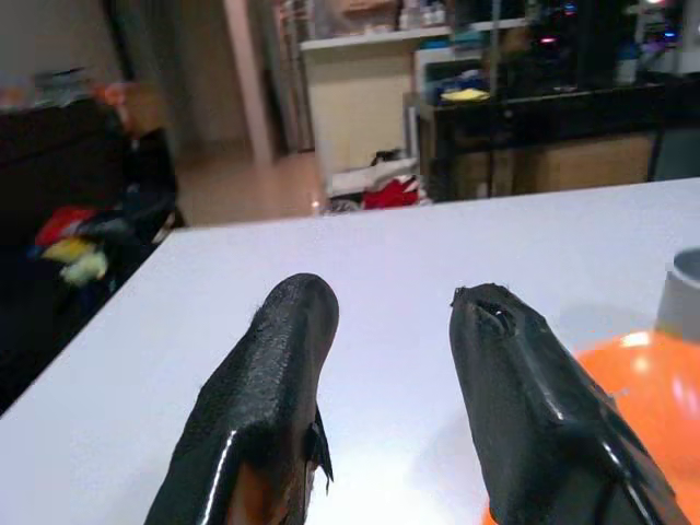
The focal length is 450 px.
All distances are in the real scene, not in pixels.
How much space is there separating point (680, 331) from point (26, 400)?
514 millimetres

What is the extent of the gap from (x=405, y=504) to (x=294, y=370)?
0.23m

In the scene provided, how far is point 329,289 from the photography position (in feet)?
0.33

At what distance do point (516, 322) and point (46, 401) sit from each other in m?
0.45

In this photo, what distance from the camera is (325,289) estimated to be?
9.8cm

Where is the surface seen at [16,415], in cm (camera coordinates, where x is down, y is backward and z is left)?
(13.1, -37.9, 28.8)

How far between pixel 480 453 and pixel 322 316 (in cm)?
3.9

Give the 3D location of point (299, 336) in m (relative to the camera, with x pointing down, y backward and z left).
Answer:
(0.012, -0.072, 0.009)

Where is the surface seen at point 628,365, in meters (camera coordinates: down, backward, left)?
(0.058, -0.247, -0.154)

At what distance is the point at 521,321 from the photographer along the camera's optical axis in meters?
0.07

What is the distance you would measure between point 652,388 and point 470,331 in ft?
0.70

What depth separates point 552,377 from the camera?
0.06m

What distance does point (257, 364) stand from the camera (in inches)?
2.58

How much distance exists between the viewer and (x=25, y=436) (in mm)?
354

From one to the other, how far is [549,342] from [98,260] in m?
1.28

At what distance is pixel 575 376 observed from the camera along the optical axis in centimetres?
6.4

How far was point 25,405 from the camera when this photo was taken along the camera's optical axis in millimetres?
390

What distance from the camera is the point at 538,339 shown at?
0.07m
